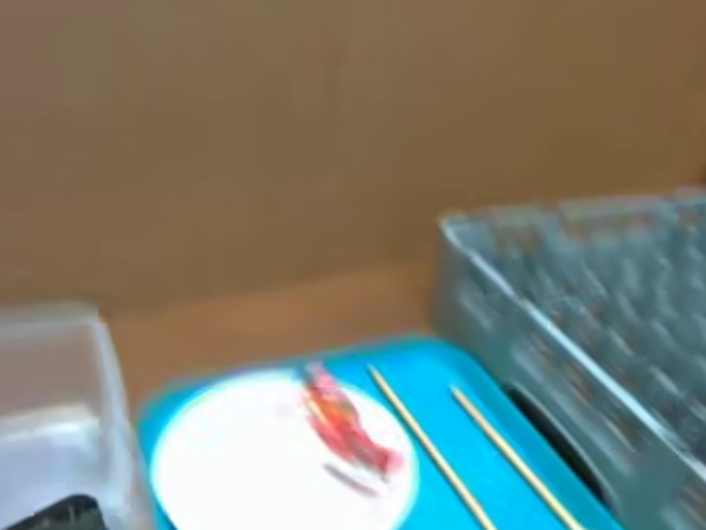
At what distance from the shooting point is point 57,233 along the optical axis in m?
0.622

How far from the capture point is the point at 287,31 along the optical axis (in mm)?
615

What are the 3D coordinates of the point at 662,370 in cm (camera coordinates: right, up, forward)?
(30.9, -10.5, 61.7)

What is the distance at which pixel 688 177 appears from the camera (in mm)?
984

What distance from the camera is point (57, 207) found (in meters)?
0.609

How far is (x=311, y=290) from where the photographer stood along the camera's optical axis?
2.402 ft

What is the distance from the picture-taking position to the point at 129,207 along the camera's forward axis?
636 millimetres

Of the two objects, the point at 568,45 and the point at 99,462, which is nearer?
the point at 99,462

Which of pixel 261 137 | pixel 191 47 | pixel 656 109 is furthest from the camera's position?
pixel 656 109

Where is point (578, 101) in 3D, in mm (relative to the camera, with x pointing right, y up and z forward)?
(286, 207, 810)

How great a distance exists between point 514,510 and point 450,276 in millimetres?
254

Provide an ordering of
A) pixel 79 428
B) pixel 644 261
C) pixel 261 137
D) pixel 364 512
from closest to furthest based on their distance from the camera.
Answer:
pixel 364 512 → pixel 79 428 → pixel 261 137 → pixel 644 261

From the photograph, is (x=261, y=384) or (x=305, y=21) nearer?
(x=261, y=384)

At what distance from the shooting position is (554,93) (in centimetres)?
78.5

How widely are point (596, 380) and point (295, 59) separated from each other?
0.399 meters

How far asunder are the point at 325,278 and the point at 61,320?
32.8 centimetres

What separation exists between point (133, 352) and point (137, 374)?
32mm

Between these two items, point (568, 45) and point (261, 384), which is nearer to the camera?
point (261, 384)

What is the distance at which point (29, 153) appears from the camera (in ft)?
1.898

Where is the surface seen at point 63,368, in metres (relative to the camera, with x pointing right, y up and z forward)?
(-0.213, -0.077, 0.502)

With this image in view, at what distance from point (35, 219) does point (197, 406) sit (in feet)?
0.770

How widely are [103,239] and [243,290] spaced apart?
15.0 cm

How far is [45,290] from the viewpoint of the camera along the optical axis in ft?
2.111
